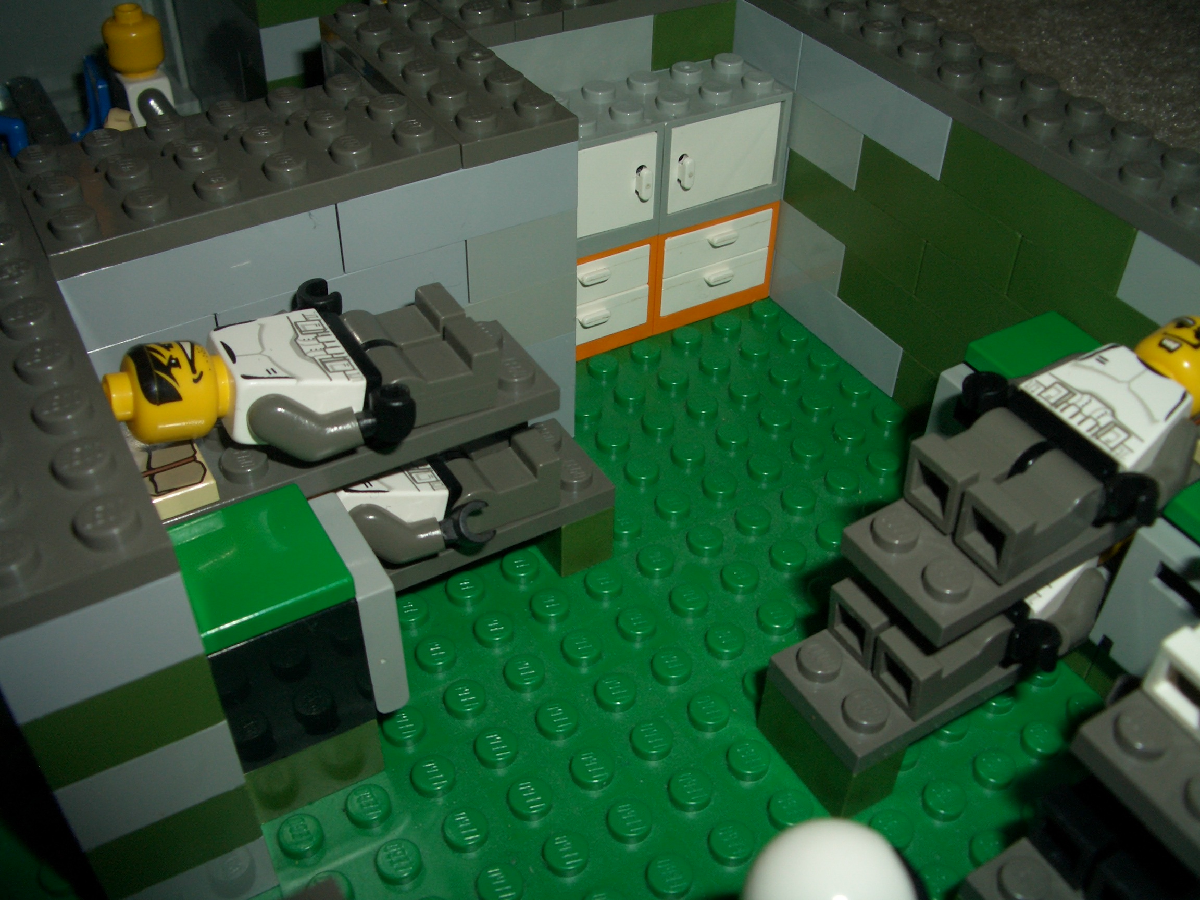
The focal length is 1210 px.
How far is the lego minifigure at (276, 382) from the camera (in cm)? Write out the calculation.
Endpoints: (132, 435), (474, 322)
True size ≈ 3.9 cm
Apparent size = √((474 - 132)² + (435 - 322)²) = 360 px
Distance from the camera = focal length × true size / apparent size = 1210 × 3.9 / 360 = 13.1 cm
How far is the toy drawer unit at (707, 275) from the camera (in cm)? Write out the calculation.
Endpoints: (778, 202), (653, 333)
True size ≈ 3.1 cm
Apparent size = √((778 - 653)² + (333 - 202)²) = 181 px
Distance from the camera = focal length × true size / apparent size = 1210 × 3.1 / 181 = 20.7 cm
